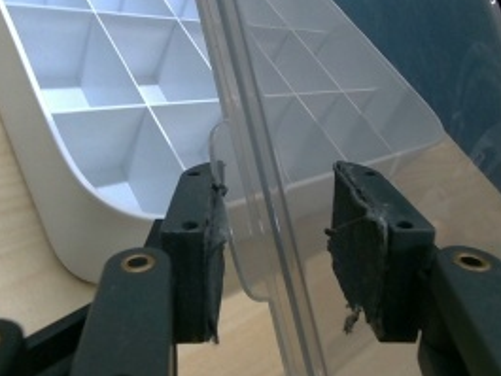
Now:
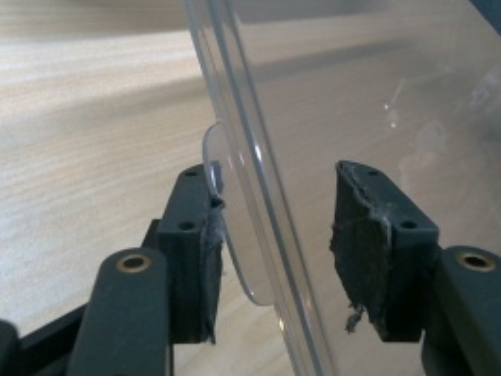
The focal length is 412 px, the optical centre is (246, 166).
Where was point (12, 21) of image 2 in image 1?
hidden
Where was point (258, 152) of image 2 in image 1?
moved
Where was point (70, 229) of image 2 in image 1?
out of view
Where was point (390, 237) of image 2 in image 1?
on the gripper
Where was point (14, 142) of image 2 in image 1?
out of view
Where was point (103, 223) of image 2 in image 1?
out of view
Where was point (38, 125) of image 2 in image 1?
out of view
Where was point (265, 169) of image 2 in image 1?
moved
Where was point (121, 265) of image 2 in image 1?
on the gripper
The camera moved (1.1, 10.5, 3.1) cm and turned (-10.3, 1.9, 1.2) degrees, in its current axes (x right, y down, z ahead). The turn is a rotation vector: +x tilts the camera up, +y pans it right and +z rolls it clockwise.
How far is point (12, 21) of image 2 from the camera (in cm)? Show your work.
Match in image 1: hidden, so can't triangulate
Depth ≈ 16.5 cm
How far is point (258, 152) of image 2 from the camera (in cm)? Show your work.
Match in image 1: it moved, so can't triangulate
Depth ≈ 9.3 cm
